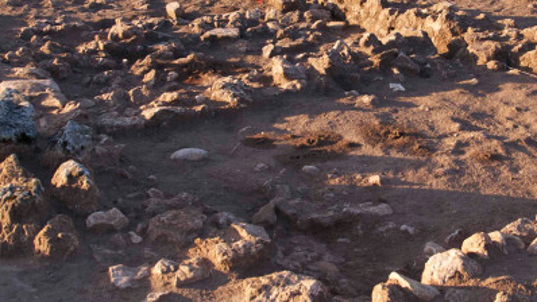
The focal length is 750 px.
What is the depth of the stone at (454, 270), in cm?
389.3
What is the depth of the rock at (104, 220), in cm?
449.4
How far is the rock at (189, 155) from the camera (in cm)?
548.8
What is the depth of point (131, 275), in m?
4.151
